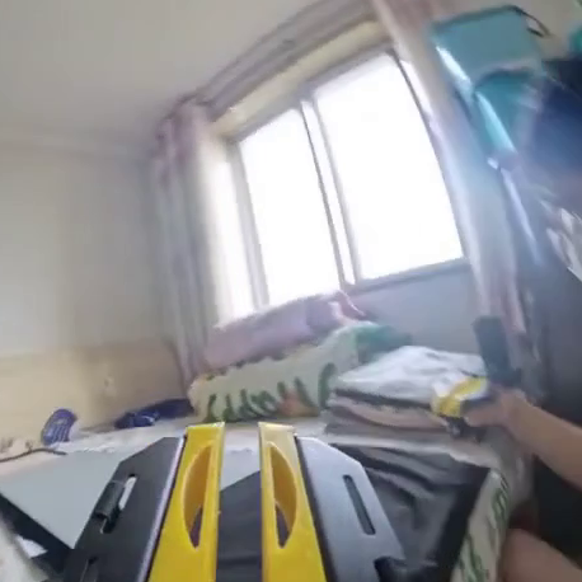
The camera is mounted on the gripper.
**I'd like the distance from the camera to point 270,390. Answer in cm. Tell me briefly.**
The distance from the camera to point 270,390 is 176.2 centimetres.

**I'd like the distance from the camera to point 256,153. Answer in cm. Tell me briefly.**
The camera is separated from point 256,153 by 353.7 centimetres.

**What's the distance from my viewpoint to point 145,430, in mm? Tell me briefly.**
The z-distance from the camera to point 145,430 is 2080 millimetres.

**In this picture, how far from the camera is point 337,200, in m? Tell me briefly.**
Point 337,200 appears at a camera distance of 2.905 metres.

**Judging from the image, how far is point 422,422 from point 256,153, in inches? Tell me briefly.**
The vector from point 422,422 to point 256,153 has a length of 126.8 inches.

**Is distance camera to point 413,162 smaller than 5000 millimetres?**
yes

